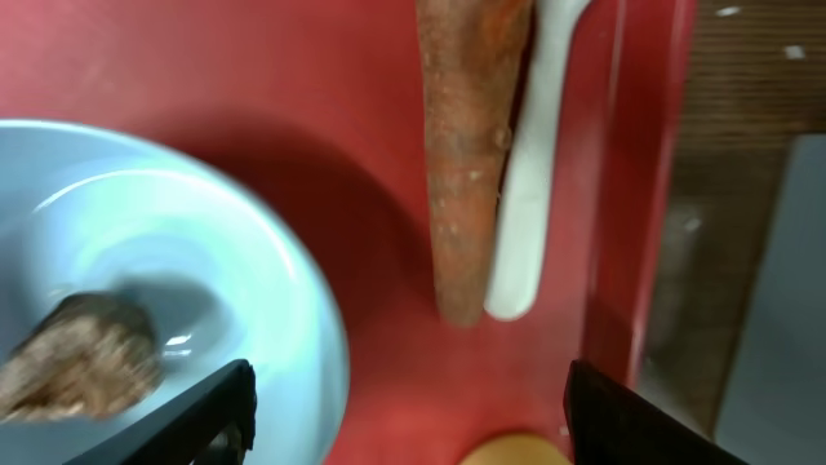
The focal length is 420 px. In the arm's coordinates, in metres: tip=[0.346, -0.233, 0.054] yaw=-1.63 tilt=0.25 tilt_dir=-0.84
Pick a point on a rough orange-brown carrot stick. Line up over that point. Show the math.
Rough orange-brown carrot stick: at (471, 30)
Going straight down, the gripper lands at: (381, 282)
Error right in the image ~ 0.019 m
Error up in the image ~ 0.078 m
Image right, in the arm's axes = (cos(yaw), sin(yaw)) = (cos(-1.63), sin(-1.63)) = (-0.059, -0.998)
Image up, in the arm's axes = (-sin(yaw), cos(yaw)) = (0.998, -0.059)
Move = error right * image right + error up * image up = 0.019 * (-0.059, -0.998) + 0.078 * (0.998, -0.059) = (0.077, -0.024) m
Goal = tip + move = (0.346, -0.233) + (0.077, -0.024) = (0.423, -0.257) m
Distance to move = sqrt(0.077**2 + (-0.024)**2) = 0.081 m
Already lined up (within 0.02 m)? 0.081 >= 0.02, so no
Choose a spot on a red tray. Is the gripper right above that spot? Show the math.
Red tray: at (271, 84)
Going straight down, the gripper lands at: (381, 282)
Error right in the image ~ -0.033 m
Error up in the image ~ 0.066 m
Image right, in the arm's axes = (cos(yaw), sin(yaw)) = (cos(-1.63), sin(-1.63)) = (-0.059, -0.998)
Image up, in the arm's axes = (-sin(yaw), cos(yaw)) = (0.998, -0.059)
Move = error right * image right + error up * image up = -0.033 * (-0.059, -0.998) + 0.066 * (0.998, -0.059) = (0.068, 0.029) m
Goal = tip + move = (0.346, -0.233) + (0.068, 0.029) = (0.414, -0.204) m
Distance to move = sqrt(0.068**2 + 0.029**2) = 0.074 m
Lined up (within 0.02 m)? 0.074 >= 0.02, so no
